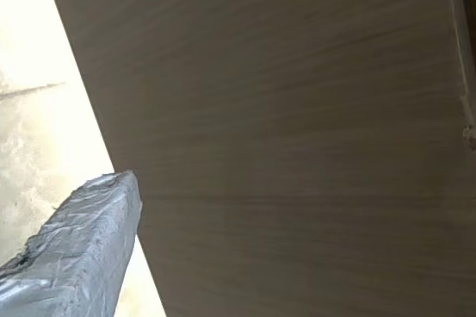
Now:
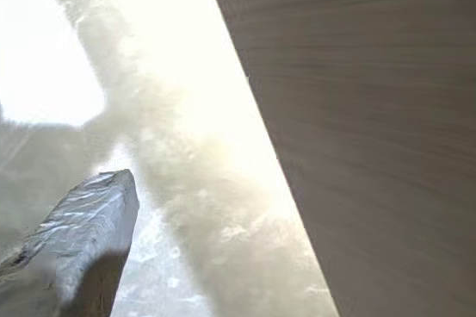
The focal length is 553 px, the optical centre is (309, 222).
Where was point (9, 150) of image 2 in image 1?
out of view
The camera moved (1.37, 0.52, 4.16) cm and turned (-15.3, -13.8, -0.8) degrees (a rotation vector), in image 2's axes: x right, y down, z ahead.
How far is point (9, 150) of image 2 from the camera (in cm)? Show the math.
Match in image 1: out of view, so can't triangulate
Depth by eye ≈ 42.3 cm
